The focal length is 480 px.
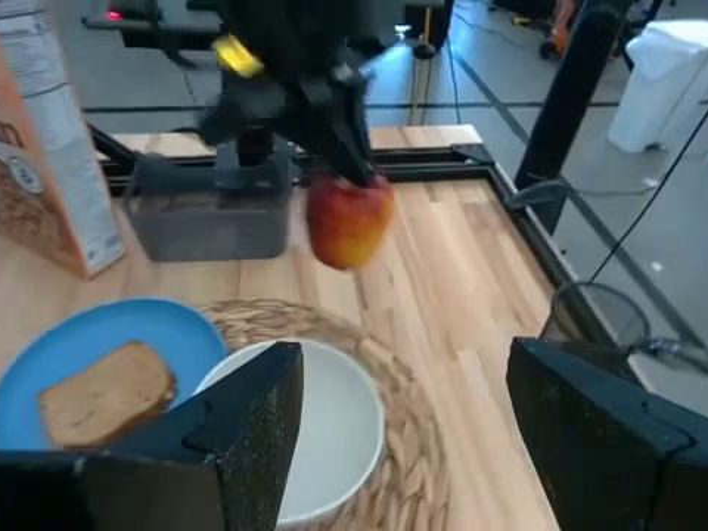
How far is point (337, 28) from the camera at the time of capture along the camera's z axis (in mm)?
292

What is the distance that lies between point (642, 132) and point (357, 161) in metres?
2.81

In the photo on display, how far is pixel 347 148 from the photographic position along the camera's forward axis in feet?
1.09

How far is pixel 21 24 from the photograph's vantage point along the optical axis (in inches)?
15.93

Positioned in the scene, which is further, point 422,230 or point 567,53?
point 567,53

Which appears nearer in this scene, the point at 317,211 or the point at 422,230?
the point at 317,211

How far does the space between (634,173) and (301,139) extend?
271.2 centimetres

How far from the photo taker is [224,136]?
28.2cm

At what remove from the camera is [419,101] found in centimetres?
288.6

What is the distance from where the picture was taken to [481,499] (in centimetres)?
40.8

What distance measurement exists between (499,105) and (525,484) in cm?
288.6

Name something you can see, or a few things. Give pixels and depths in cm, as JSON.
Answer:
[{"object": "red apple", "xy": [348, 221], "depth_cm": 36.1}]

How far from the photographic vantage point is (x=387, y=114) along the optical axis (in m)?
2.76

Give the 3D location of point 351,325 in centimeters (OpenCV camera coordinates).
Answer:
(-0.2, 6.6, 53.2)

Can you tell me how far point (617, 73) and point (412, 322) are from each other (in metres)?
3.84

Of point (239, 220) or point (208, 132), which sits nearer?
point (208, 132)

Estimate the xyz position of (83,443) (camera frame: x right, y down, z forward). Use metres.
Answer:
(-0.226, 0.148, 0.401)

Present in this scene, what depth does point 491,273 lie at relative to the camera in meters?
0.62
